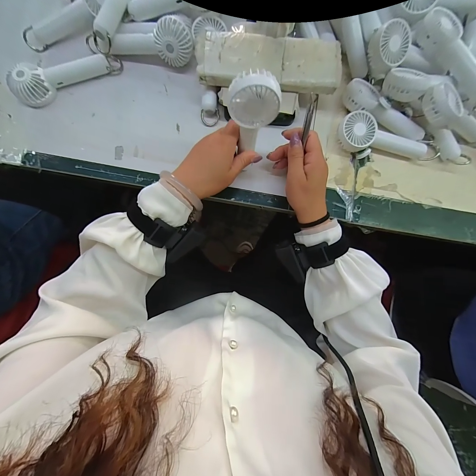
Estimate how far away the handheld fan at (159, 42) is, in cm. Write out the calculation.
Edges: (113, 37), (192, 54)
Physical size ≈ 12.8 cm
Size in pixels = √((192 - 113)² + (54 - 37)²) = 81 px
Focal length ≈ 220 px
Depth = focal length · physical size / size in pixels = 220 · 12.8 / 81 = 34.8 cm
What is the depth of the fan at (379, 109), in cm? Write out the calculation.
Edges: (343, 92), (425, 132)
Physical size ≈ 14.7 cm
Size in pixels = √((425 - 343)² + (132 - 92)²) = 91 px
Depth = focal length · physical size / size in pixels = 220 · 14.7 / 91 = 35.5 cm
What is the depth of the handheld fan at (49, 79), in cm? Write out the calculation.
Edges: (6, 83), (122, 70)
Physical size ≈ 18.3 cm
Size in pixels = √((122 - 6)² + (83 - 70)²) = 117 px
Depth = focal length · physical size / size in pixels = 220 · 18.3 / 117 = 34.4 cm
